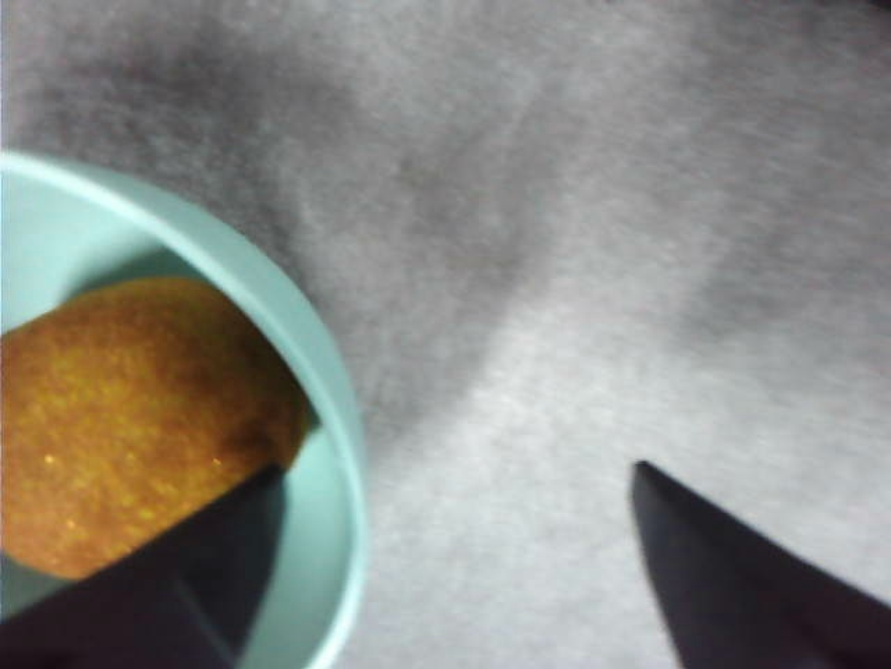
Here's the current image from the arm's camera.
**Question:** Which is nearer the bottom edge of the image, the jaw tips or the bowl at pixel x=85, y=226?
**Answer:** the jaw tips

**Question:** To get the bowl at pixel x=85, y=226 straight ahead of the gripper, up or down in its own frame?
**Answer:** up

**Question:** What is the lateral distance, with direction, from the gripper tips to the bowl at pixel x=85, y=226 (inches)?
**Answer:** left by 3.0 inches

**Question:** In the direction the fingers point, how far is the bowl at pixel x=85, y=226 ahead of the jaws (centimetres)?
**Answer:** 2.2 centimetres

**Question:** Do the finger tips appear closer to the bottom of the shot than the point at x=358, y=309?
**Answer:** yes

